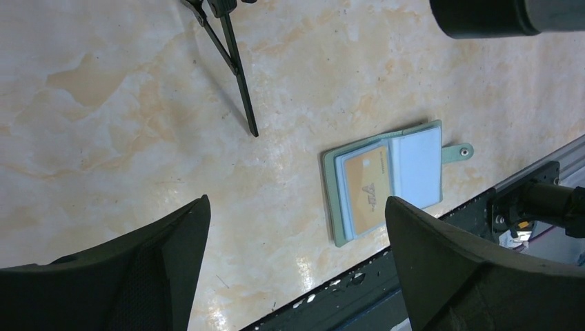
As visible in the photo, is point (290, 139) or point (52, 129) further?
point (290, 139)

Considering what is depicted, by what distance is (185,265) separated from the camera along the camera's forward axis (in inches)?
4.53

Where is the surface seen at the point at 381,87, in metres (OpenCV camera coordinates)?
(0.087, -0.080, 0.306)

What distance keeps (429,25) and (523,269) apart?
0.325 m

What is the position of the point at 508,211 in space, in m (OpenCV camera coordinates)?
(0.325, 0.071, 0.455)

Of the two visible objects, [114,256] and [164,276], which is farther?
[164,276]

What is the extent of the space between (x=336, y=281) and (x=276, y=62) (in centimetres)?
23.9

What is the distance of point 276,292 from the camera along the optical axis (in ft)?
0.973

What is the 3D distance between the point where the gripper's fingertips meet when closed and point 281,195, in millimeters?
127

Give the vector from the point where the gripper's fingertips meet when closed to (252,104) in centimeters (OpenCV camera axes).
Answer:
(-3.7, -6.9, 9.5)

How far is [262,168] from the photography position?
261 millimetres

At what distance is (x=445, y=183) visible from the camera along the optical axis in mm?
392

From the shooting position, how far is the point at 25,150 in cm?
18.2

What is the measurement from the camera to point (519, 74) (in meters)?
0.422

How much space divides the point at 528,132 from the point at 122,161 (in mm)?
554

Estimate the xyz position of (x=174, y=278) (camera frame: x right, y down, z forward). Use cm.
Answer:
(-4.4, 4.0, 10.5)

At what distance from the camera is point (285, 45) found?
0.248 metres

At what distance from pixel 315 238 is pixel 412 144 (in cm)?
14.6

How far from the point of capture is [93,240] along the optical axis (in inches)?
8.24

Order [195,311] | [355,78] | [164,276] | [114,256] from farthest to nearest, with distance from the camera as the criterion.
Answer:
[355,78], [195,311], [164,276], [114,256]

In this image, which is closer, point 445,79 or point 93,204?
point 93,204

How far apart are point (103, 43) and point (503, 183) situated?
53.3 centimetres

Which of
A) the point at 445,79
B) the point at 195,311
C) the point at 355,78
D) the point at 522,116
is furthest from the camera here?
the point at 522,116

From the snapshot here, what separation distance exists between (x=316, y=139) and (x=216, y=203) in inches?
4.21

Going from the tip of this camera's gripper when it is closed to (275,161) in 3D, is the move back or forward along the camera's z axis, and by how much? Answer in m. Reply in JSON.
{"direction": "forward", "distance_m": 0.116}

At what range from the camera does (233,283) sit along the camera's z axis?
0.271m

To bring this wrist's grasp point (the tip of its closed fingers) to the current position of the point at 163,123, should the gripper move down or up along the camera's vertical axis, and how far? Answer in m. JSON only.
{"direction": "up", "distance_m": 0.050}
